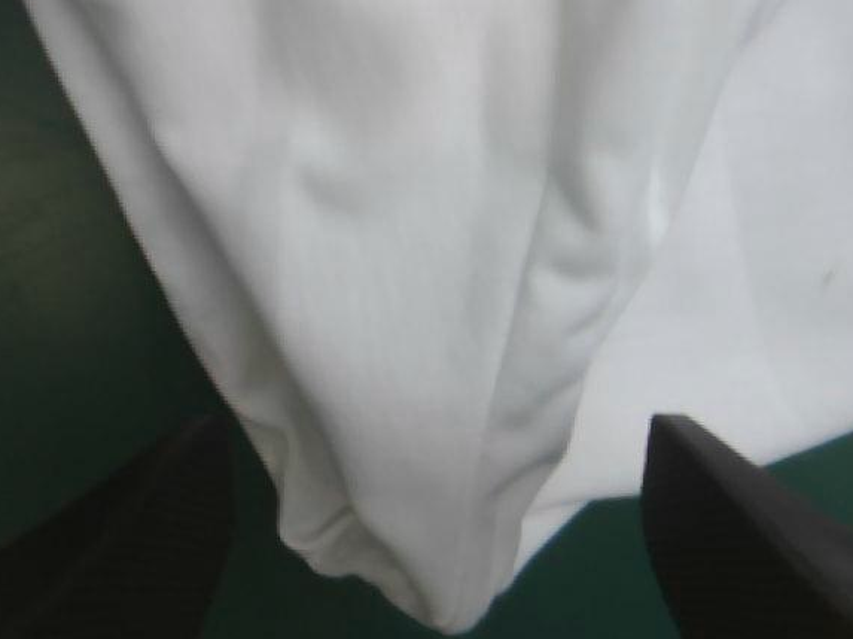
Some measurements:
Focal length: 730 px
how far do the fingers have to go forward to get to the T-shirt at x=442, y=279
0.019 m
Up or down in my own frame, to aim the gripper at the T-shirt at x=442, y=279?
up
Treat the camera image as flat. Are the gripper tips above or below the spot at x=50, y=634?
above
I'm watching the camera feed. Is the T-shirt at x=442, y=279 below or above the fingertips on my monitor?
above
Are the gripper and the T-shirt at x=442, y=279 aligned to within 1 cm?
no
